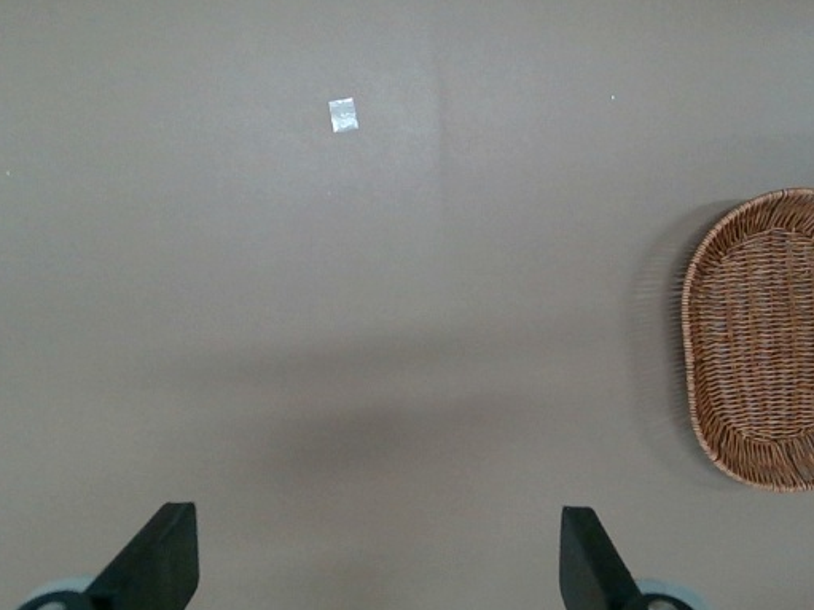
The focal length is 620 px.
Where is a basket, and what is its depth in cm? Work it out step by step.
Location: (794, 292)
Endpoints: (794, 190), (794, 489)
Size in pixels = 489 − 190 = 299 px
True size ≈ 29.2 cm
Distance from the camera = focal length × true size / size in pixels = 620 × 29.2 / 299 = 60.5 cm
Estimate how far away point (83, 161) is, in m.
0.578
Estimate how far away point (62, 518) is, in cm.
61.4
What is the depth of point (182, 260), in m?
0.593
